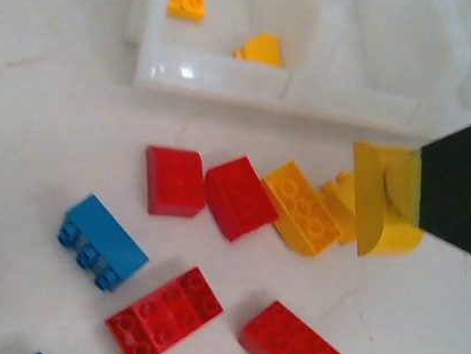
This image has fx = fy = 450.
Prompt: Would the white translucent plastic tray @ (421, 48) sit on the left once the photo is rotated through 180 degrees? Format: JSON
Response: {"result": "yes"}

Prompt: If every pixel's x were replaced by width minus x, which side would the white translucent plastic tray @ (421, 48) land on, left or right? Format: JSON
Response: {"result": "left"}

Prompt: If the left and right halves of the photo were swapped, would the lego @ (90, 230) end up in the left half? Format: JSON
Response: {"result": "no"}

